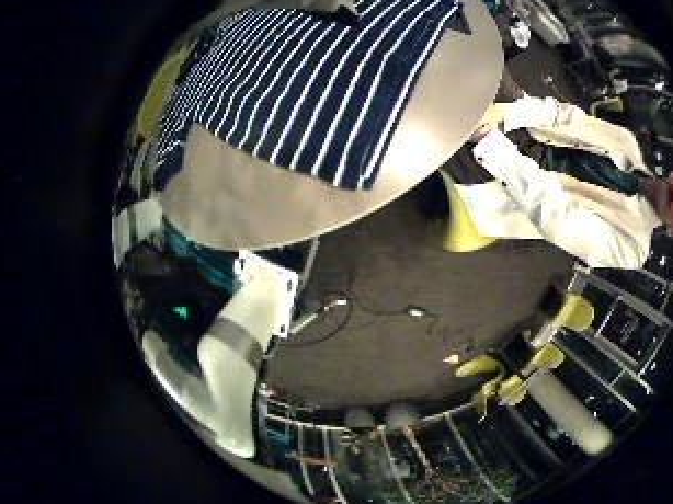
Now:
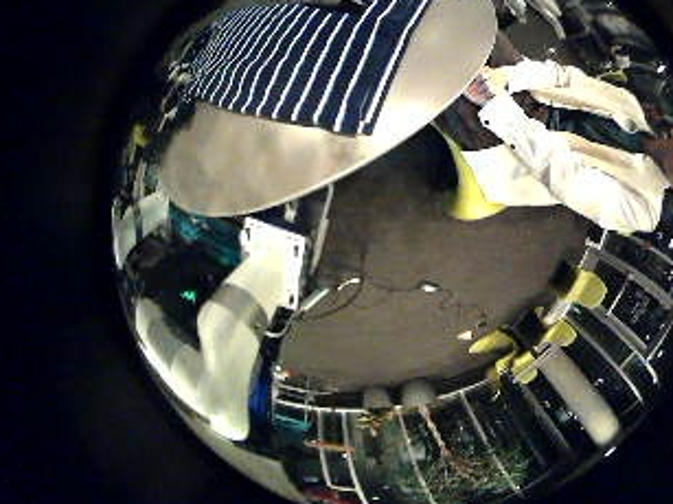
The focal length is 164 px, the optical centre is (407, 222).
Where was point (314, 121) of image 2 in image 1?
[313, 173]
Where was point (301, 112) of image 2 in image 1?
[300, 161]
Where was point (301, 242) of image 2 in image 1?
[295, 278]
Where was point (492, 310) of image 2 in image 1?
[478, 334]
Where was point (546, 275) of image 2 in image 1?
[534, 300]
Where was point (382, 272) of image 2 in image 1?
[370, 296]
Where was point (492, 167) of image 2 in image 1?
[482, 202]
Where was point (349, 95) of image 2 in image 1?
[349, 147]
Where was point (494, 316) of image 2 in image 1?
[481, 340]
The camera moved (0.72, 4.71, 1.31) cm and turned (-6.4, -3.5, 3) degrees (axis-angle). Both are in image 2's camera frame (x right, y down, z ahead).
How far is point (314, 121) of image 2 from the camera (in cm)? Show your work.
Match in image 1: (313, 173)
Lens distortion: too large to triangulate
Depth ≈ 15.6 cm
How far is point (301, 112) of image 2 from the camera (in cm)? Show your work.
Match in image 1: (300, 161)
Lens distortion: too large to triangulate
Depth ≈ 14.8 cm
